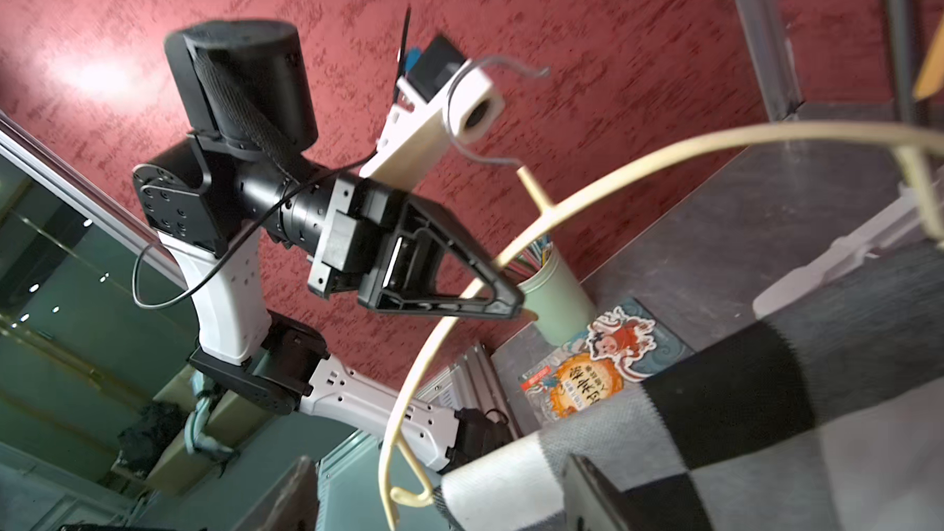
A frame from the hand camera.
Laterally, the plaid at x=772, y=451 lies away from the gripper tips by sixteen centimetres right.
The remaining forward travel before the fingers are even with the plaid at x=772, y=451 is six centimetres.
